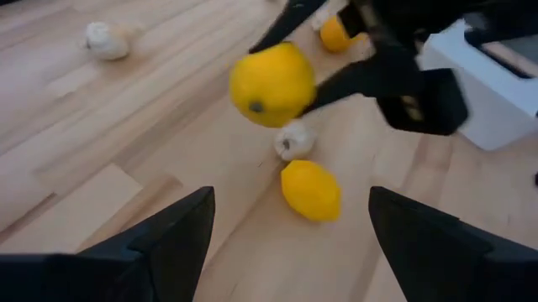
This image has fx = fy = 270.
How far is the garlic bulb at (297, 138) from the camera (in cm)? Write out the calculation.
Physical span: about 4.3 cm
Opposite edges: (280, 156), (308, 128)
Span in pixels = sqrt((308 - 280)^2 + (156 - 128)^2) = 40 px
Depth = focal length * physical span / span in pixels = 270 * 4.3 / 40 = 29.0 cm
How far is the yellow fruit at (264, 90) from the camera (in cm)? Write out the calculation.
Physical span: about 4.6 cm
Opposite edges: (238, 108), (308, 62)
Span in pixels = sqrt((308 - 238)^2 + (108 - 62)^2) = 84 px
Depth = focal length * physical span / span in pixels = 270 * 4.6 / 84 = 14.8 cm
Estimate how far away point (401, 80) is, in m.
0.164
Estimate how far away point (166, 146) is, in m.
0.287
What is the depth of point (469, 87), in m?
0.367
